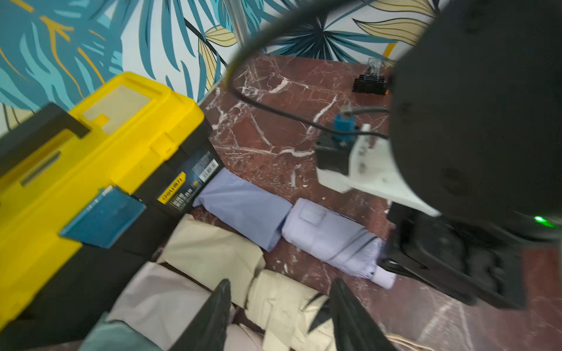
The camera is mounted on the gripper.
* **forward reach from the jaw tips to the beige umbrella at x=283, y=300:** 0.088 meters
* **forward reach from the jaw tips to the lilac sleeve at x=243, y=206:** 0.215 meters
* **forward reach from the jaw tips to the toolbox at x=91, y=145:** 0.169 meters
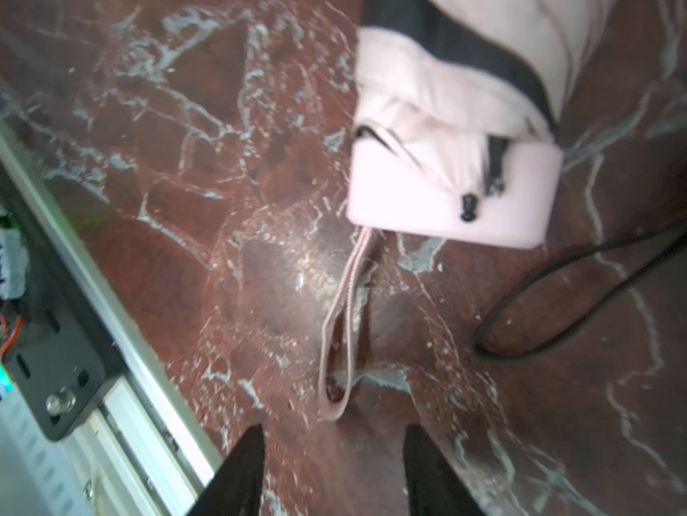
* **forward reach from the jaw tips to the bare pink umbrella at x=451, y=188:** 0.011 meters
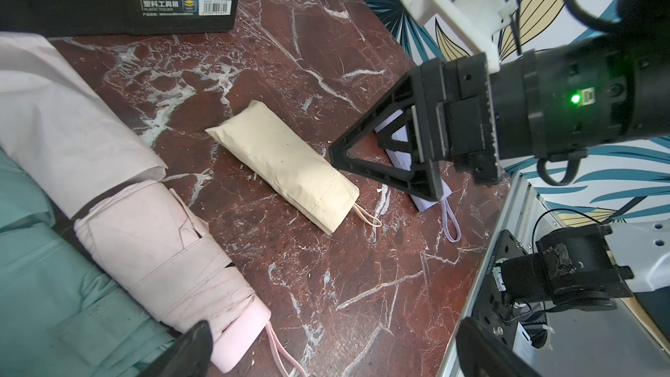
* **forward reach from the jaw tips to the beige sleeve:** 0.192 meters
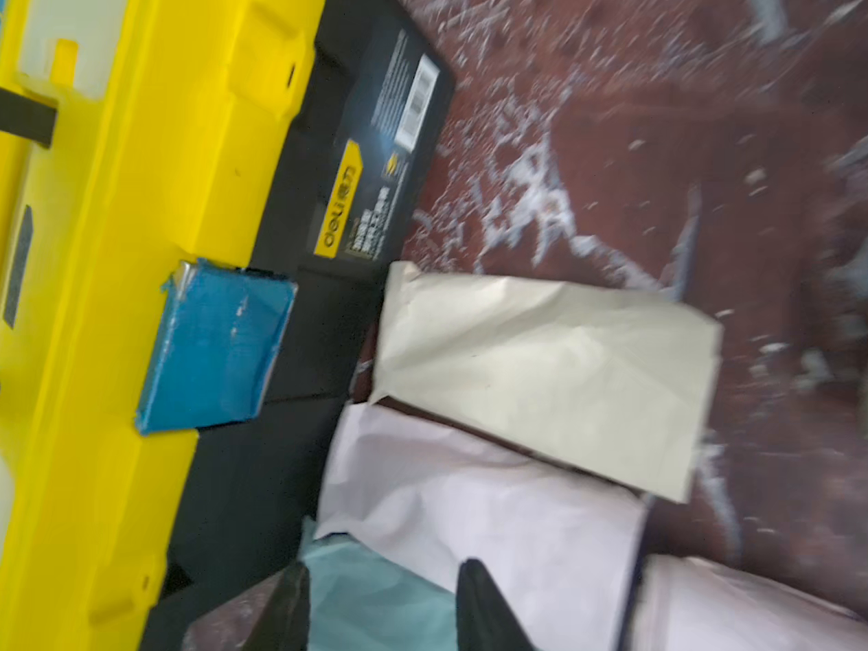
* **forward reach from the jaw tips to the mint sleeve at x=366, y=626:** 0.097 meters
